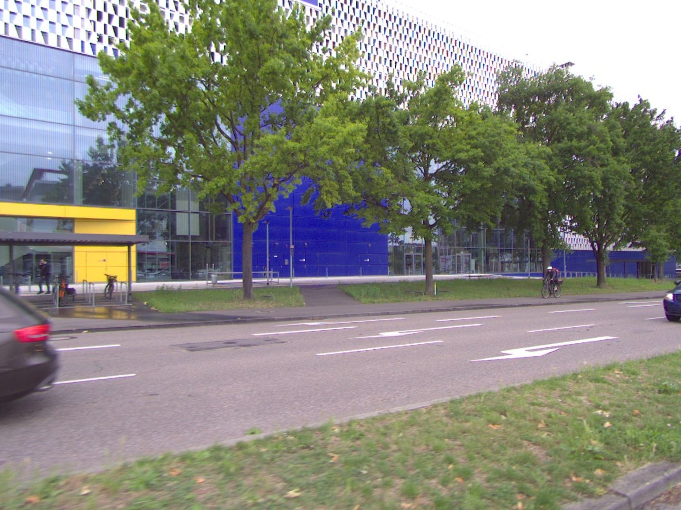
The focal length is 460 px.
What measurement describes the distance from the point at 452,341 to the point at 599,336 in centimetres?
318

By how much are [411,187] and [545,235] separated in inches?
540

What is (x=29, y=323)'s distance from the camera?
13.1ft

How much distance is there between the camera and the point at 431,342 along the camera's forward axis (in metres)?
8.90

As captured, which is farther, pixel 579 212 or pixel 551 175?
pixel 579 212

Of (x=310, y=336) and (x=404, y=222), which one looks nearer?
(x=310, y=336)

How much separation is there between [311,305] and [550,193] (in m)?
19.5

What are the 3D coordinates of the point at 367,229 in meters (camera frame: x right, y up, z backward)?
(2.61, 2.37, -45.12)

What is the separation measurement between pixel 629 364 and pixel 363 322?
733 cm

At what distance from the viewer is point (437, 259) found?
5117 cm

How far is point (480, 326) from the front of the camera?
37.5 ft

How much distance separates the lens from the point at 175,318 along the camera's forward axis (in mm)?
13455

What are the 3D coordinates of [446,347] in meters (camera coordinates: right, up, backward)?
(1.87, -1.58, -8.22)

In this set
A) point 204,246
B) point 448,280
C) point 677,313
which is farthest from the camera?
point 204,246

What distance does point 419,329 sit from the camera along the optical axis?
36.0 feet

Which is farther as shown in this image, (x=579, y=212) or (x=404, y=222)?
(x=579, y=212)

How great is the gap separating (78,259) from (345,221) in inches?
898

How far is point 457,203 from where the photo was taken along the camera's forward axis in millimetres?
25235

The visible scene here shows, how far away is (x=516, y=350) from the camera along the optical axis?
786cm

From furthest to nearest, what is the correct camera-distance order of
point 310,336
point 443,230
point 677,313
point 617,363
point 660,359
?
point 443,230
point 677,313
point 310,336
point 660,359
point 617,363

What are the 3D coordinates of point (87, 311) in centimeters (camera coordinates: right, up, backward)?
(-251, -54, -440)

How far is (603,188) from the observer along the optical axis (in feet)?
95.1

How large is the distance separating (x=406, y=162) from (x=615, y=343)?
16.5m
